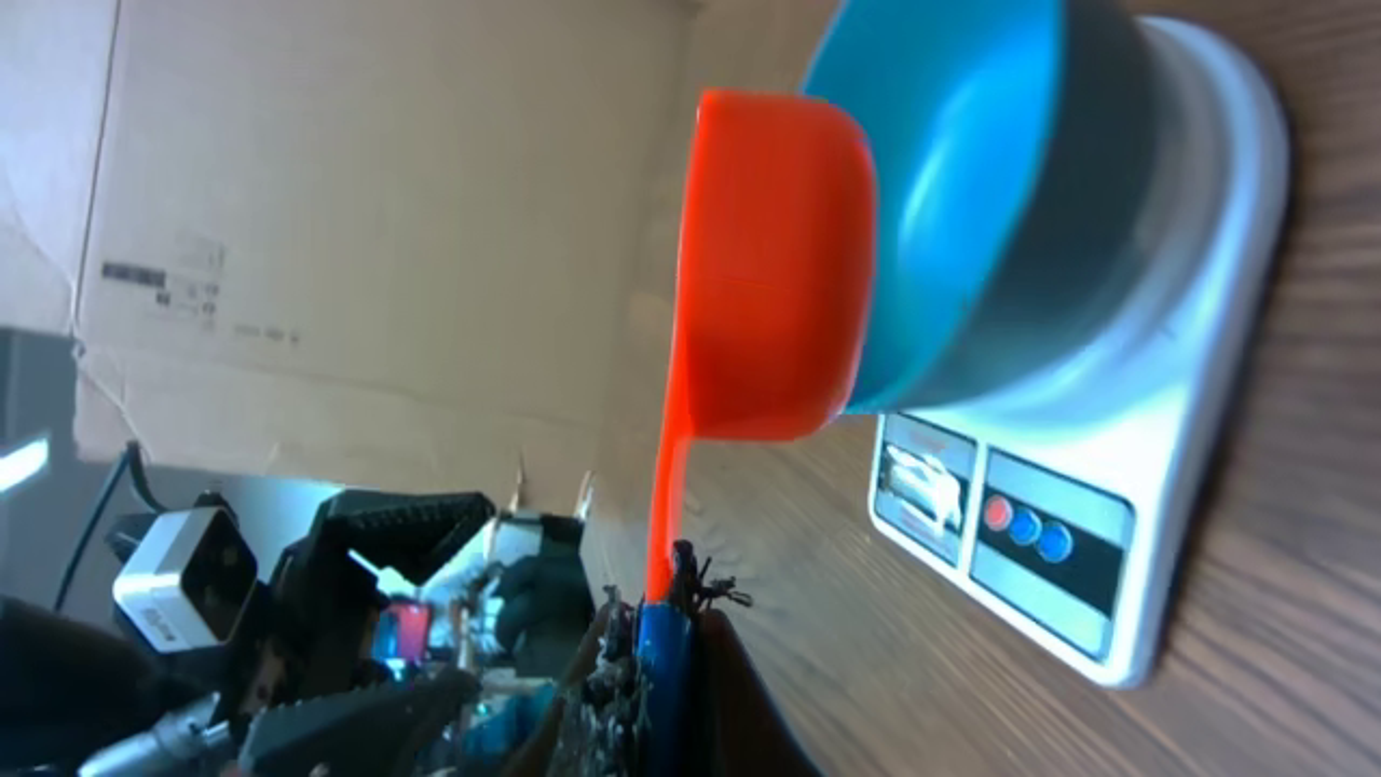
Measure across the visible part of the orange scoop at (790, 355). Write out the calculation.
Actual size ≈ 2.8 cm
Edge pixels: (673, 343), (858, 363)
Size in the image = √((858 − 673)² + (363 − 343)²) = 186 px
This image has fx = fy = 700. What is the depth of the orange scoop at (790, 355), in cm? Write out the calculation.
Distance = focal length × actual size / size in the image = 700 × 2.8 / 186 = 10.5 cm
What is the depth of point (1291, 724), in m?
0.187
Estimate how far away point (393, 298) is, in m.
0.967
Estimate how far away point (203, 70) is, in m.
0.818
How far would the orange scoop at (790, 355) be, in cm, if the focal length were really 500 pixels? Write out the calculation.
Distance = focal length × actual size / size in the image = 500 × 2.8 / 186 = 7.5 cm
